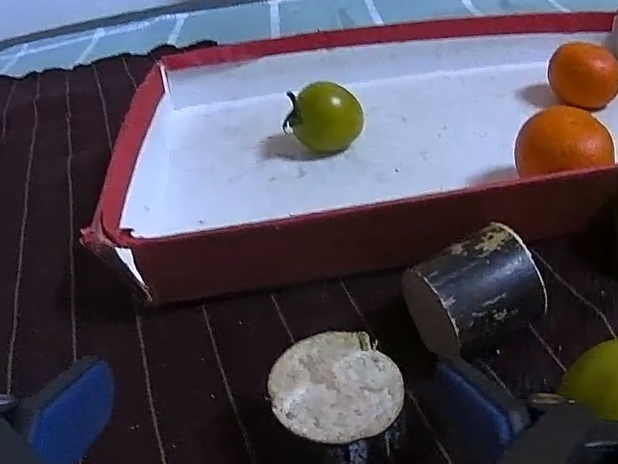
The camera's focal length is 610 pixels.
**Question:** If the image were wrongly displayed as its mirror image, which way would one look from the orange located at [584, 74] to find the green tomato located at [326, 118], right or left?
**Answer:** Right.

**Question:** Sorting the orange located at [584, 74] and the green tomato located at [326, 118] by pixel x in descending order, which comes first, the green tomato located at [326, 118] or the orange located at [584, 74]?
**Answer:** The orange.

